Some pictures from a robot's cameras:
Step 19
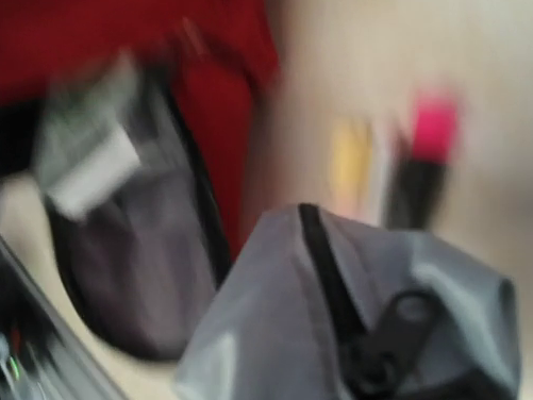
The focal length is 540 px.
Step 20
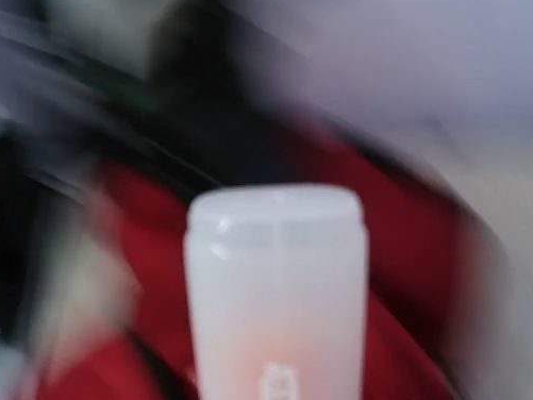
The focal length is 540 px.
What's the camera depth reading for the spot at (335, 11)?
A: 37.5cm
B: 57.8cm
B
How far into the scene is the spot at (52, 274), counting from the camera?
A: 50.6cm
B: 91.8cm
A
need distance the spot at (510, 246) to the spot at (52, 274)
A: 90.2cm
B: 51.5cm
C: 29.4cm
B
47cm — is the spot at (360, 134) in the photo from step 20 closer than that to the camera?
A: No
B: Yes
A
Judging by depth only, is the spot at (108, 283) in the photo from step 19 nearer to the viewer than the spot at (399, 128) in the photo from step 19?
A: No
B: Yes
A
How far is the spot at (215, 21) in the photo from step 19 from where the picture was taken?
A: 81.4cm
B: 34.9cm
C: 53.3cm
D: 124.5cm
B
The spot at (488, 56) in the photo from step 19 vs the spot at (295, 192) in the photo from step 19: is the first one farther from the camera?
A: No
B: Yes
A
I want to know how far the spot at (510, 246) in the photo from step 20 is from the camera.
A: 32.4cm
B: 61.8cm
B
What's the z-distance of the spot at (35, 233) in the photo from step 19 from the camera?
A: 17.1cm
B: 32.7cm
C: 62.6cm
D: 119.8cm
C
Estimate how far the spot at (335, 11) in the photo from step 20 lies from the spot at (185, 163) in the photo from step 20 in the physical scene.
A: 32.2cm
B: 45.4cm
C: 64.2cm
B
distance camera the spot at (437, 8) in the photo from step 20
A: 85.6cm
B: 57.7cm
B
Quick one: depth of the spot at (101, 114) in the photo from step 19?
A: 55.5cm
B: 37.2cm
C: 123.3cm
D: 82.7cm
B
